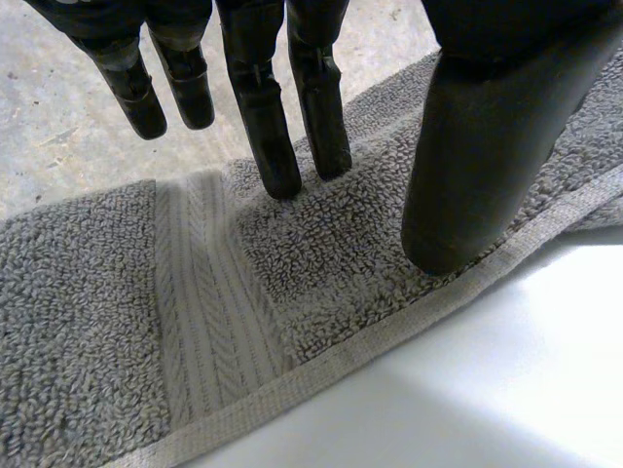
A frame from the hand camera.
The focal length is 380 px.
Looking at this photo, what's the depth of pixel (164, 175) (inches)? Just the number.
18.2
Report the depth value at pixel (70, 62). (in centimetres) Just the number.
40.4
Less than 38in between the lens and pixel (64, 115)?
yes
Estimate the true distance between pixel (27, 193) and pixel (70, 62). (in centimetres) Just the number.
14.6
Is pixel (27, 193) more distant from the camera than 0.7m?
no
